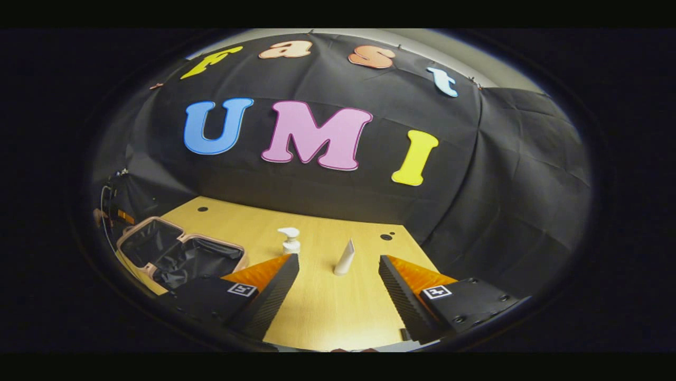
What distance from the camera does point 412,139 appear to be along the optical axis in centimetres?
55.3

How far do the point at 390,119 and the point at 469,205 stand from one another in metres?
0.705

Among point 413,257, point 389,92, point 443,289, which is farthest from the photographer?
point 413,257

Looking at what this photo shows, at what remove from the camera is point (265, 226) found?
60.8cm

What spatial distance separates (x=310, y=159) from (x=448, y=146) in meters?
0.640

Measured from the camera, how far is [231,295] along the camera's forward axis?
0.056 metres

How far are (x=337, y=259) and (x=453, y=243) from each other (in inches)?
29.20

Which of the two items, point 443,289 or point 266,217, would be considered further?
point 266,217

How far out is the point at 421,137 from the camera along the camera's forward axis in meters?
0.549

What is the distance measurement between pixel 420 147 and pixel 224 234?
891 mm

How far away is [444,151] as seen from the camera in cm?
58.3

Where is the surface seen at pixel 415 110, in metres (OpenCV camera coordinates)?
(0.319, -0.433, 0.480)

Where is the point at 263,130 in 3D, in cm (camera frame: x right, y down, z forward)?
(-27.9, -30.6, 48.7)

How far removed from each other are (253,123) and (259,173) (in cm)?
24.4

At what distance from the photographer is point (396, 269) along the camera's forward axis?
0.373 feet

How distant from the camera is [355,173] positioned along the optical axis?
2.057ft

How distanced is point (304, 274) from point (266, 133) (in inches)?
22.20

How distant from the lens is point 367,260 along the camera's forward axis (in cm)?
53.1

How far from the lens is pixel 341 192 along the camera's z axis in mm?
671

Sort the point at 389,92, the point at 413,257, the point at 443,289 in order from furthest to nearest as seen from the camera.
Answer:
the point at 413,257 > the point at 389,92 > the point at 443,289

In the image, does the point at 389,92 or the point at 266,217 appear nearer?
the point at 389,92

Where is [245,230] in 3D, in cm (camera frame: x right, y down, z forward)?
(-36.8, 12.2, 54.8)
